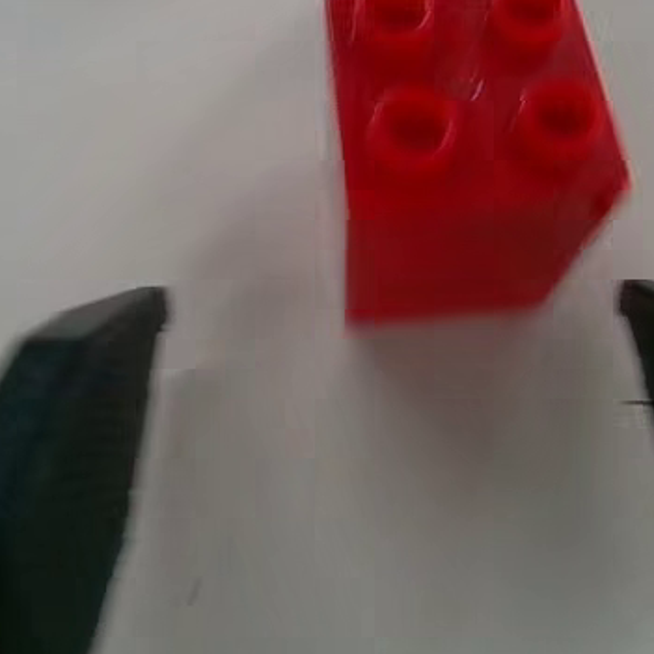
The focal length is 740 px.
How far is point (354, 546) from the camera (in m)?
0.10
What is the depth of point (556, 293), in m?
0.12
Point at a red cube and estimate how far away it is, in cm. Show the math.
Pixel: (472, 144)
Endpoints: (343, 154), (616, 136)
Span in the image = sqrt((616 - 343)**2 + (154 - 136)**2) = 274 px
Real span ~ 3.2 cm
Depth = focal length * real span / span in the image = 740 * 3.2 / 274 = 8.6 cm
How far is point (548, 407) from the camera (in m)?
0.11
